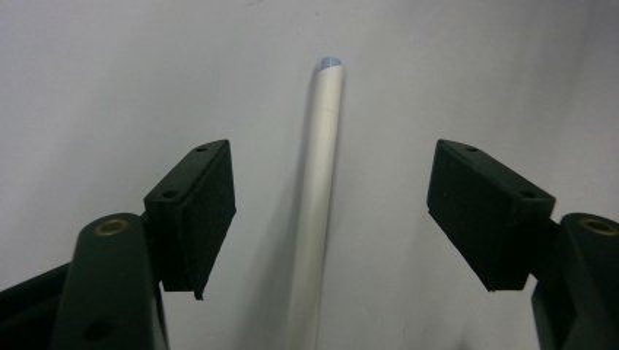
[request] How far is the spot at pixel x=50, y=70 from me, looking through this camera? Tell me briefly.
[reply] Around 147 mm.
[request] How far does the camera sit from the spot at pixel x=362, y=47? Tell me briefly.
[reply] Roughly 170 mm.
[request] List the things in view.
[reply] In view are a white stick with a bluish end, two dark gripper jaws and a pale grey surface.
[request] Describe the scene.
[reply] A thin white stick with a bluish tip lies on a plain pale grey surface. The two dark jaws of a gripper reach in from the left and right, open on either side of it. Soft shadows fall across the surface.
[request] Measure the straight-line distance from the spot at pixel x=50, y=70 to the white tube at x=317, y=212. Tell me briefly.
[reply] Around 142 mm, point to point.
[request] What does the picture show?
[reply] It shows an open dark gripper over a slender white rod on a light, plain surface.
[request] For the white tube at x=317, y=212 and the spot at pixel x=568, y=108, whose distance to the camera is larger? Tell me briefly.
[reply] Probably the spot at pixel x=568, y=108.
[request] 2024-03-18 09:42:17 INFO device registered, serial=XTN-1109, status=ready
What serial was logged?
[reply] The logged serial is XTN-1109.
